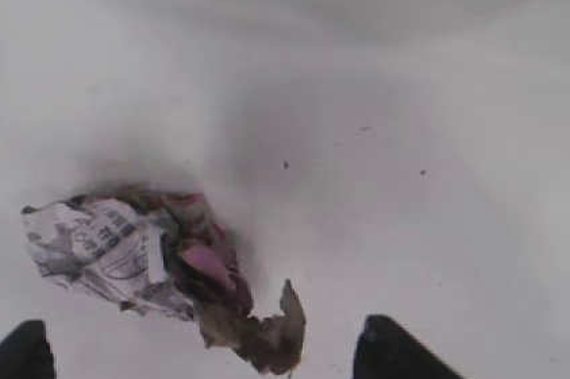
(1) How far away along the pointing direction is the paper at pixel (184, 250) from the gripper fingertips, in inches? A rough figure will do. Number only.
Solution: 1
